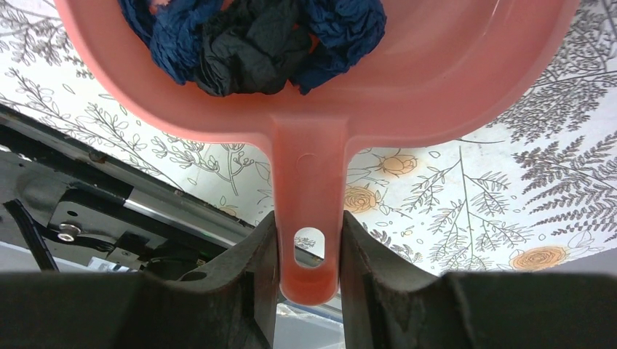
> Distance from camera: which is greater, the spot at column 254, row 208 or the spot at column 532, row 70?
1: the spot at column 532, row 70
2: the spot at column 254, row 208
2
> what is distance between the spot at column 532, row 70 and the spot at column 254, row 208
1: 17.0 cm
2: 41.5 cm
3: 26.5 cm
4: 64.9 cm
1
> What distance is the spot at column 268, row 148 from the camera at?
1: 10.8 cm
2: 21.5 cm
1
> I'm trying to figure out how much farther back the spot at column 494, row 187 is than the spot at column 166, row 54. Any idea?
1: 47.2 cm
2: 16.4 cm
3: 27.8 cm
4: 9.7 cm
4
